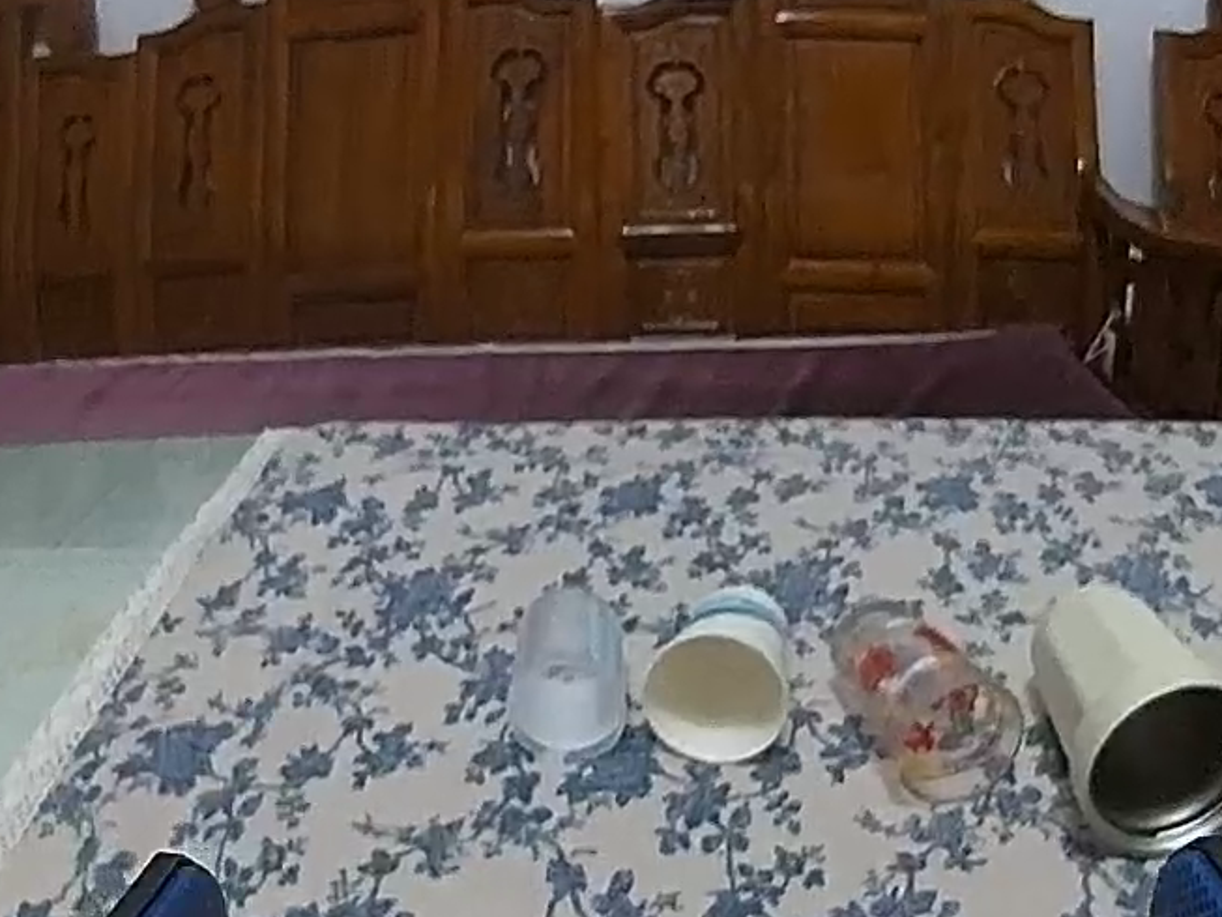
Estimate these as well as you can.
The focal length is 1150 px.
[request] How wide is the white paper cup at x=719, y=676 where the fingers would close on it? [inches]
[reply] About 2.8 in across.
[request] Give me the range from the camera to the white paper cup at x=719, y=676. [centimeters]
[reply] The white paper cup at x=719, y=676 sits about 55.2 cm away.
